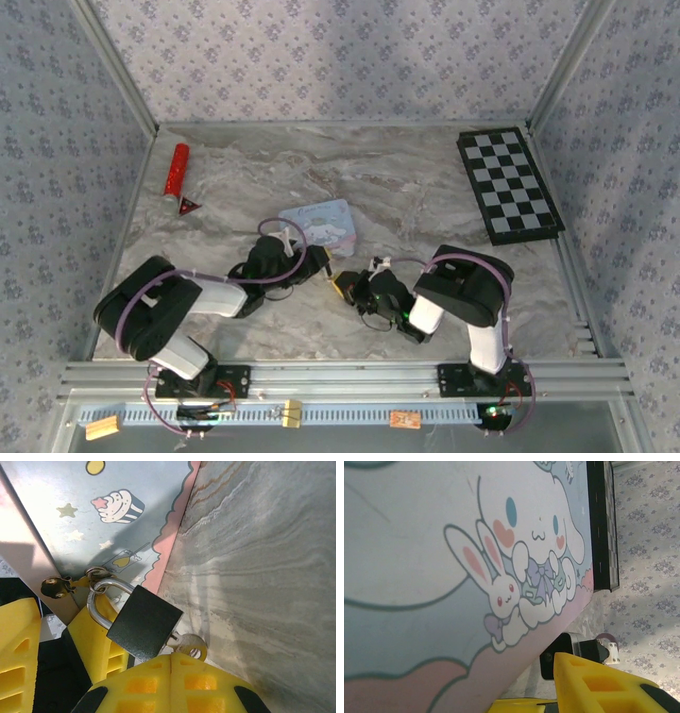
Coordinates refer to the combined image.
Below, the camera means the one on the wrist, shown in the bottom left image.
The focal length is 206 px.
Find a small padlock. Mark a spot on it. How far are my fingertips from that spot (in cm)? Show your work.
Where the fingertips would meet: pixel (170, 664), depth ≈ 9.3 cm
Small padlock: pixel (144, 625), depth ≈ 9.6 cm
Forward = object depth − fingertip depth = 9.6 − 9.3 = 0.3 cm
Right of the fingertips ≈ -1.2 cm
Down from the fingertips ≈ -1.8 cm
Distance = √(forward² + right² + down²) = √(0.3² + (-1.2)² + (-1.8)²) = 2.2 cm
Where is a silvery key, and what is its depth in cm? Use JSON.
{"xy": [189, 644], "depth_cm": 9.9}
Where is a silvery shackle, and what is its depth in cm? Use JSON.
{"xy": [96, 598], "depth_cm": 11.3}
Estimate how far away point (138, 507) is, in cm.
7.9
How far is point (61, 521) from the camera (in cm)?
7.2
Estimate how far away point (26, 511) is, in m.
0.064
